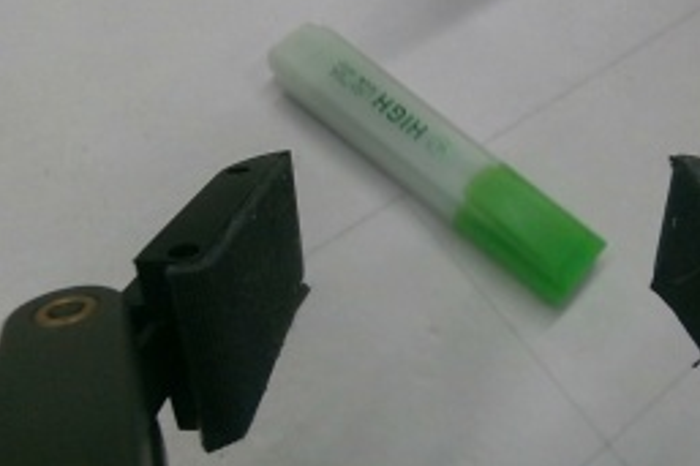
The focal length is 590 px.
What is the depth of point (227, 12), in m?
0.21
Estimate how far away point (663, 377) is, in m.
0.17
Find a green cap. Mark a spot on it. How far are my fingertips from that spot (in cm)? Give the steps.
Where the fingertips would meet: pixel (467, 225), depth ≈ 10.8 cm
Green cap: pixel (532, 235), depth ≈ 16.5 cm
Forward = object depth − fingertip depth = 16.5 − 10.8 = 5.7 cm
Right of the fingertips ≈ 2.1 cm
Down from the fingertips ≈ 0.0 cm
Distance = √(forward² + right² + down²) = √(5.7² + 2.1² + 0.0²) = 6.1 cm
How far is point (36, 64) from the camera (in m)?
0.19
